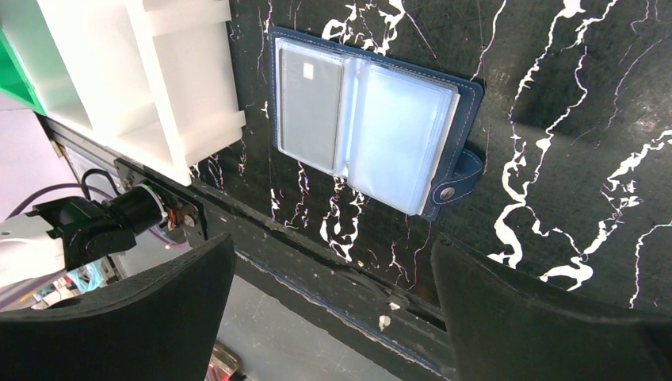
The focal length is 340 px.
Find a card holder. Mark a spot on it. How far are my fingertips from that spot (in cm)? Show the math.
Where the fingertips would meet: pixel (332, 238), depth ≈ 14.9 cm
Card holder: pixel (367, 113), depth ≈ 23.0 cm
Forward = object depth − fingertip depth = 23.0 − 14.9 = 8.1 cm
Right of the fingertips ≈ 2.2 cm
Down from the fingertips ≈ -7.3 cm
Total distance = √(forward² + right² + down²) = √(8.1² + 2.2² + (-7.3)²) = 11.1 cm
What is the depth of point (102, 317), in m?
0.064
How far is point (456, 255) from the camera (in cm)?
11.8
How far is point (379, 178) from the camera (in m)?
0.249
